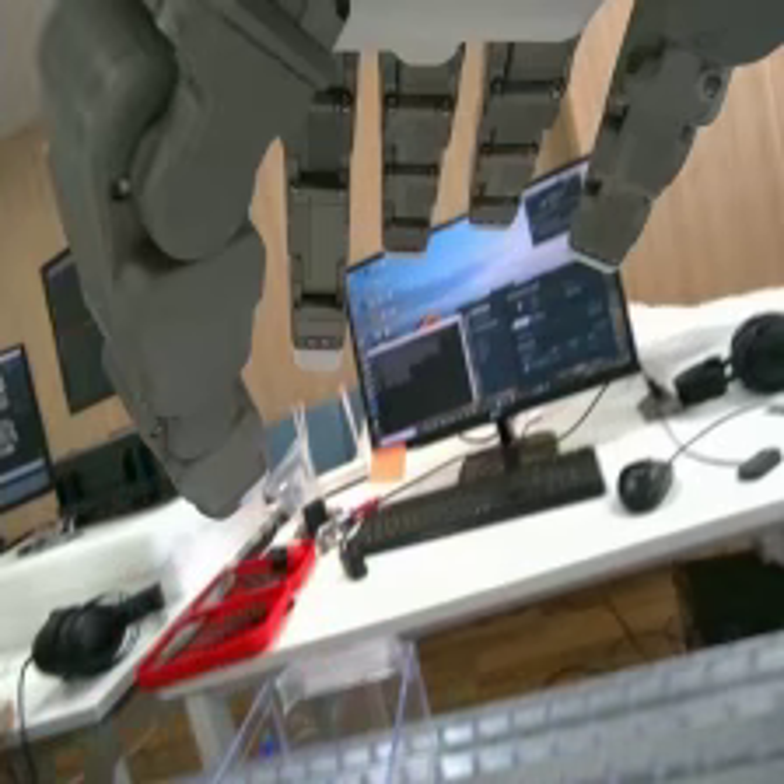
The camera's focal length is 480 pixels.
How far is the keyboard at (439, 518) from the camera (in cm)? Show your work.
Real size ≈ 42.4 cm
Edges: (343, 551), (595, 466)
Size in the image = √((595 − 343)² + (551 − 466)²) = 266 px
Distance = focal length × real size ÷ size in the image = 480 × 42.4 ÷ 266 = 76.5 cm
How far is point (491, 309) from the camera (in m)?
0.932
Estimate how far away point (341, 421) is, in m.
2.508
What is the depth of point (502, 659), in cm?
161.9
